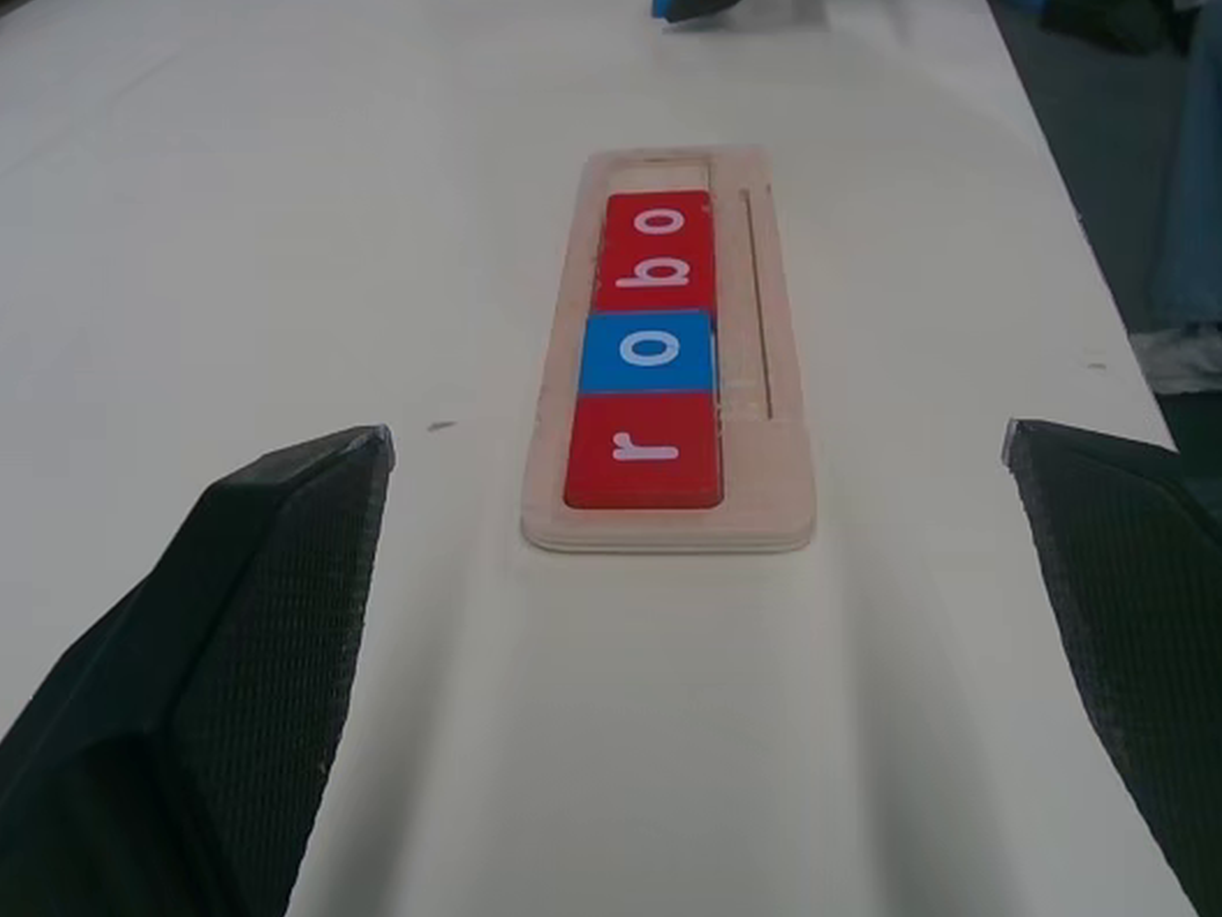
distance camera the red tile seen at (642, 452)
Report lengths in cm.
The red tile seen at (642, 452) sits about 18.5 centimetres away.
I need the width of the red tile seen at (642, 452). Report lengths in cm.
Approximately 3.0 centimetres.
